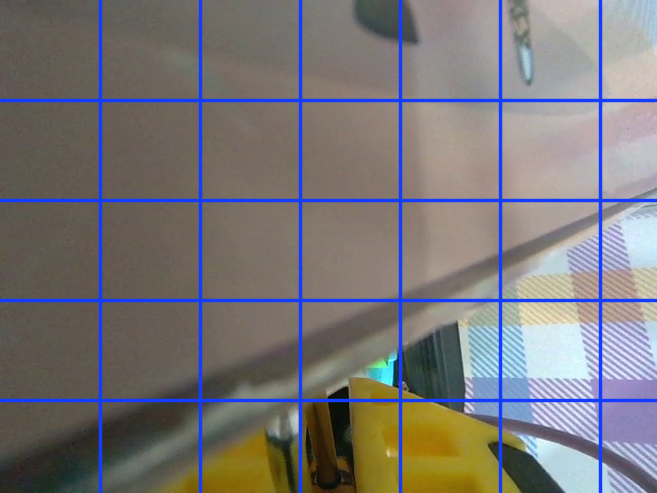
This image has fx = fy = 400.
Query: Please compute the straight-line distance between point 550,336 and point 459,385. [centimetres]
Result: ~24.3 centimeters.
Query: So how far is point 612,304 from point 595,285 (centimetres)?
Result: ~3.9 centimeters.
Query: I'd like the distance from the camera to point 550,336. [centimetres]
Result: ~67.4 centimeters.
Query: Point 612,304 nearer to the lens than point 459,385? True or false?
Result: False.
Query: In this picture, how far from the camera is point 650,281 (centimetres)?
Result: ~64.8 centimeters.
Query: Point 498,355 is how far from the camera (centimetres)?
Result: ~69.3 centimeters.
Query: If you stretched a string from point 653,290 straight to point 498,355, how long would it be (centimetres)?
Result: ~26.2 centimeters.
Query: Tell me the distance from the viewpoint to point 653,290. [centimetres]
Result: ~64.2 centimeters.
